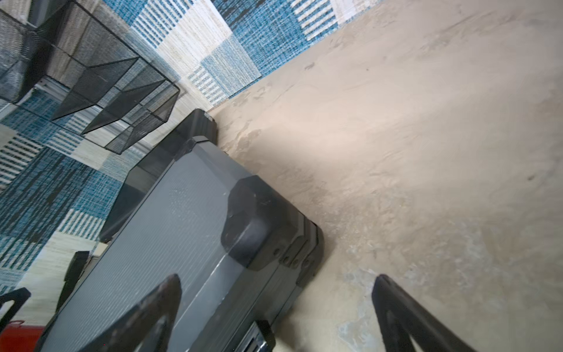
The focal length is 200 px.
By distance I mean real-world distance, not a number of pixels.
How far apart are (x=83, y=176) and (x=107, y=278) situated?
680mm

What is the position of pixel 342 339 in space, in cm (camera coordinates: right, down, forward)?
(5.1, 12.2, 15.6)

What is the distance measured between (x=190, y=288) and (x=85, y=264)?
0.525m

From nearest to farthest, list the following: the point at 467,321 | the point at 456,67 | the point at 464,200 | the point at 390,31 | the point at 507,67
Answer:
the point at 467,321, the point at 464,200, the point at 507,67, the point at 456,67, the point at 390,31

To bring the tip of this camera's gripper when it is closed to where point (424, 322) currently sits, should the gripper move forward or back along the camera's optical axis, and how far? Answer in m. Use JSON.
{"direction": "back", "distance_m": 0.028}

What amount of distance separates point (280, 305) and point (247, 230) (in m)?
0.081

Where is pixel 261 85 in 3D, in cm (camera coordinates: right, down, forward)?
(-4.0, -19.8, 47.4)

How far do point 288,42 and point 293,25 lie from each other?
1.33 inches

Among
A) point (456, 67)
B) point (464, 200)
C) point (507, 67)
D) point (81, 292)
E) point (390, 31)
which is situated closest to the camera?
point (464, 200)

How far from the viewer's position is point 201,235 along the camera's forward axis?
0.548 ft

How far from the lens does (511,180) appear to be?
14.1 cm

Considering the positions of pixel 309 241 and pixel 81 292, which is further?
pixel 81 292

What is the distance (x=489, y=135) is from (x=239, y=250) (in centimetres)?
21.7

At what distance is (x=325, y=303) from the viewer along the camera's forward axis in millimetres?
176

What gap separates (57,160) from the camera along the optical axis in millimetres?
648

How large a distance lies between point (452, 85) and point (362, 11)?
0.284 meters

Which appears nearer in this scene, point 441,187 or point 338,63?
point 441,187

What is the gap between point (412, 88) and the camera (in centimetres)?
22.6

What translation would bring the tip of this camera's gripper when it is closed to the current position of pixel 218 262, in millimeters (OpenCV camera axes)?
(-43, 7, 44)

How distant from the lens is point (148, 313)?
7.2 cm

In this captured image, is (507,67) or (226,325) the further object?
(507,67)

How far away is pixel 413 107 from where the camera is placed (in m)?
0.213

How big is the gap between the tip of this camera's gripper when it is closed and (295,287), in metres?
0.094

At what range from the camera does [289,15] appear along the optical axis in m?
0.413

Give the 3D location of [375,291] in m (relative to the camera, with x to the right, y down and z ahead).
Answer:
(0.047, 0.053, 0.095)

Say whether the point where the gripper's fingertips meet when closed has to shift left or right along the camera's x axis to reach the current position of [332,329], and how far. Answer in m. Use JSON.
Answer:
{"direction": "right", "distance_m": 0.044}

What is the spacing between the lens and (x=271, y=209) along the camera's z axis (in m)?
0.144
